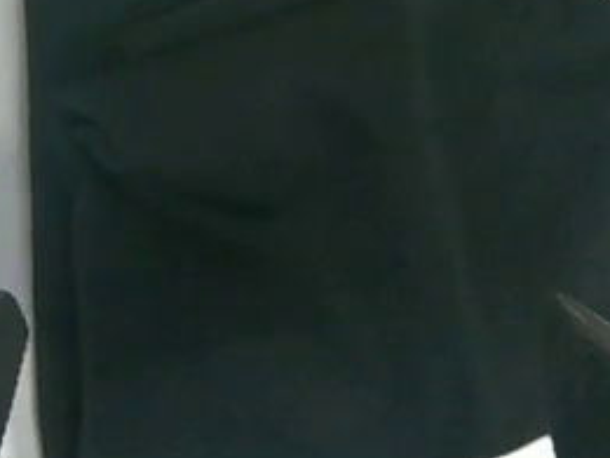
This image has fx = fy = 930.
Operator: How far does point (256, 334) lie from the point of view of this shot? I need it in mm.
Robot: 283 millimeters
Operator: Point (486, 69) is less than 600 millimeters from camera, true? Reply YES or NO.
Robot: YES
Operator: Let me know the depth of point (479, 388). I need it in mm.
Robot: 356 millimeters
Operator: How far away from the viewer does point (148, 139) sit? I need it in mm.
Robot: 247 millimeters
Operator: How far away from the viewer does point (292, 332) sit? I need it in mm.
Robot: 291 millimeters
Operator: Determine the distance from point (597, 332) to point (486, 69). I need it in mm.
Robot: 212 millimeters
Operator: Please report the distance between the lens and point (597, 332). I need it in mm.
Robot: 124 millimeters
